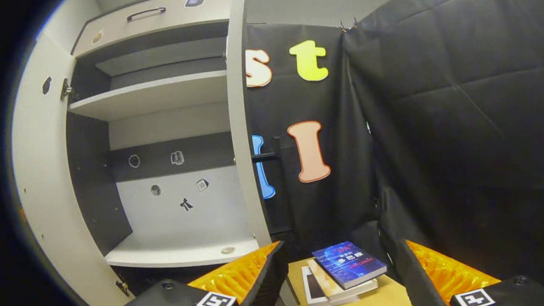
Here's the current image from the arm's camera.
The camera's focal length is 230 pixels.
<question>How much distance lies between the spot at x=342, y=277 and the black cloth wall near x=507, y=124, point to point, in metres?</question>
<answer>Roughly 0.728 metres.</answer>
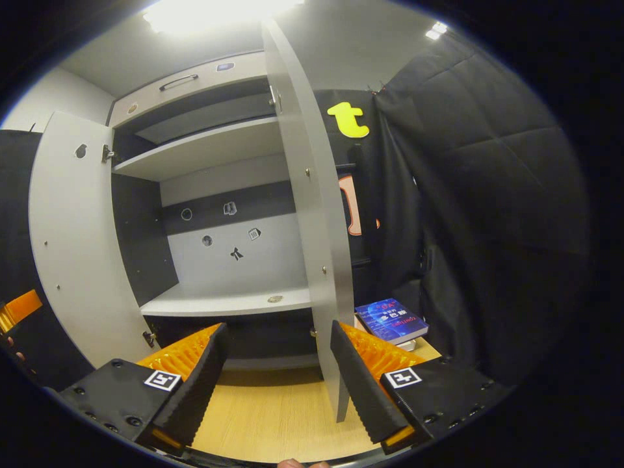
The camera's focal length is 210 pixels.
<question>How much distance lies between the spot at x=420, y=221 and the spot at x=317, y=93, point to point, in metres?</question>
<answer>Roughly 0.969 metres.</answer>
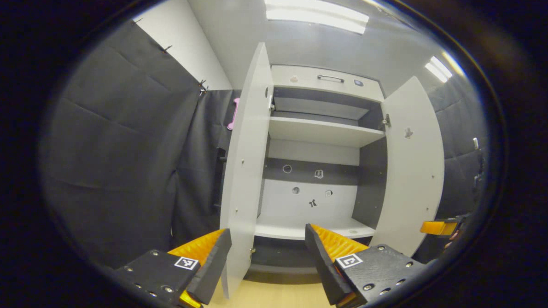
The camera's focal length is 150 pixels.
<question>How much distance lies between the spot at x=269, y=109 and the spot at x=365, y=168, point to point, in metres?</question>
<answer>Roughly 0.591 metres.</answer>
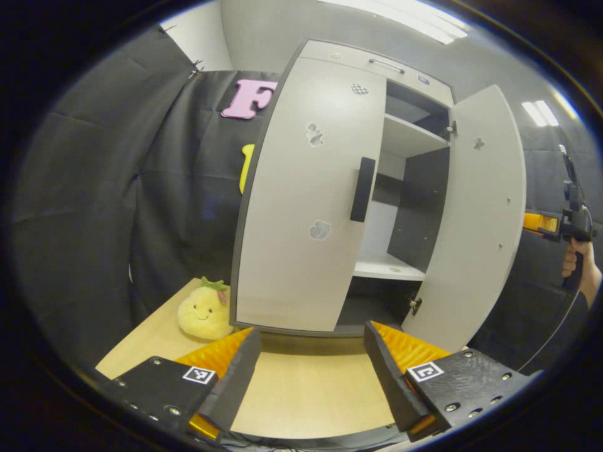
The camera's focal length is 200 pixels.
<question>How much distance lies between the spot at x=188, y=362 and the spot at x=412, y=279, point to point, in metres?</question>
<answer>Roughly 0.557 metres.</answer>
